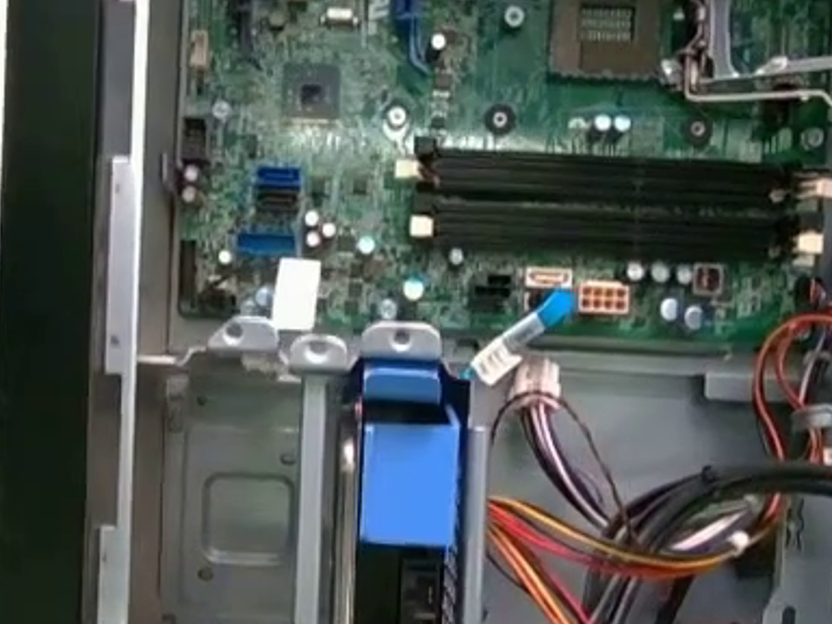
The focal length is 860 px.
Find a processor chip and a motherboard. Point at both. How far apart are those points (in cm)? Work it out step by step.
Processor chip: at (607, 11), depth: about 31.8 cm
Motherboard: at (438, 100), depth: about 32.1 cm
Offset across the image: about 7.1 cm
Depth offset = 32.1 - 31.8 = 0.3 cm
Total distance = sqrt(offset across the image^2 + depth offset^2) = sqrt(7.1^2 + 0.3^2) = 7.1 cm
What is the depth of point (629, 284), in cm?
31.9
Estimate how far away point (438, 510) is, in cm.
18.7
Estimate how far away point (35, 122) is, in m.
0.168
